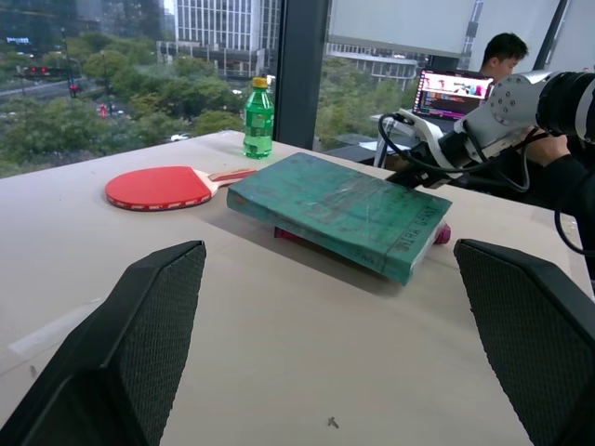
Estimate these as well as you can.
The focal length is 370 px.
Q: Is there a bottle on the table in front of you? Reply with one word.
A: Yes
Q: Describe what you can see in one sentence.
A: A green book, a red table tennis paddle and a green bottle are on a pale table by large windows, with a robot arm and a person near a computer screen in the background.
Q: The surface at (344, 184) and the book near (338, 209): distance? No need to be exact.
A: 65 mm
Q: Less than 900 mm from the camera: is that where the surface at (397, 191) is? Yes or no?
A: yes
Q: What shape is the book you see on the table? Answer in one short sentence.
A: The book is rectangular.
